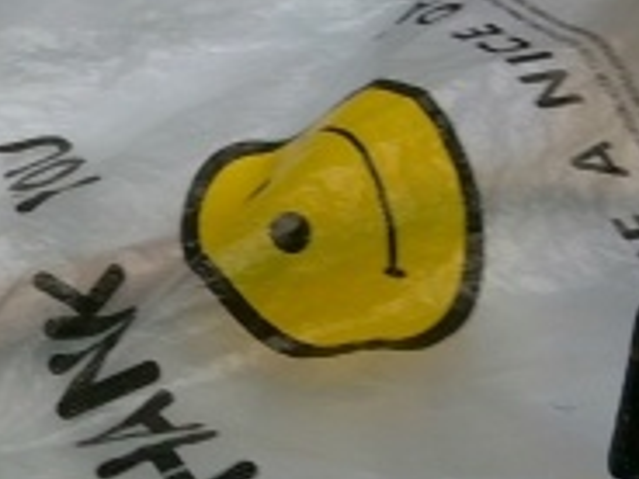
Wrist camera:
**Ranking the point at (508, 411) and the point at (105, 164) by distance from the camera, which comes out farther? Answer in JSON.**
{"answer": "point at (105, 164)"}

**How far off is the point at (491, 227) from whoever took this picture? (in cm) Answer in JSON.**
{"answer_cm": 23}

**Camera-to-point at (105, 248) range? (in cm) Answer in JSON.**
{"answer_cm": 22}

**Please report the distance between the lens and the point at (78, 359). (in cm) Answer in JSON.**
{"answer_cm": 19}

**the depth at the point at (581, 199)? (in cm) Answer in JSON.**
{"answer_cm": 23}

